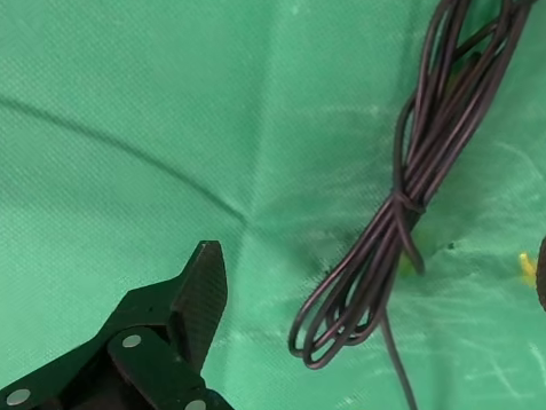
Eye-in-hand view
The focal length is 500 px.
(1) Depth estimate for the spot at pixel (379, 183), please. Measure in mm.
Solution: Approximately 173 millimetres.
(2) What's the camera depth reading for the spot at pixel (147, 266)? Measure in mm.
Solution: 177 millimetres or so.
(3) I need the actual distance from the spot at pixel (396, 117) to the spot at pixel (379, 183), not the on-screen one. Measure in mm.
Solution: 24 millimetres or so.
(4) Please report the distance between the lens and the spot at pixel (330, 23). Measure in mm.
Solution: Close to 158 millimetres.
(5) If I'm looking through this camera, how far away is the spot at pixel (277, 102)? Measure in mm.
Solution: Somewhere near 164 millimetres.
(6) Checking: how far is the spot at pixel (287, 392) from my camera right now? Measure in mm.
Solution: It's roughly 197 millimetres from the lens.
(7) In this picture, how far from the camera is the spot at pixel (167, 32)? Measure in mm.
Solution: 157 millimetres.
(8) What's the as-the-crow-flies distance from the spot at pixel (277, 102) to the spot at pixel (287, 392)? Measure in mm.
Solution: Approximately 112 millimetres.
